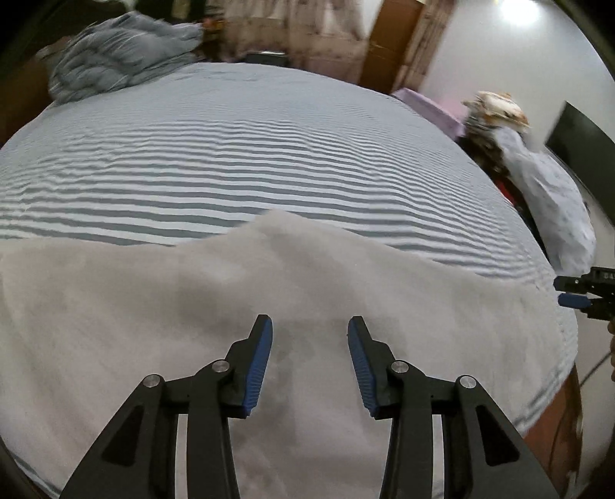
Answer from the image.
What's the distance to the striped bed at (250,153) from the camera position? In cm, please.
29
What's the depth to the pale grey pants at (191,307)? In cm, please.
14
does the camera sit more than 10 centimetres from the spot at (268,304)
Yep
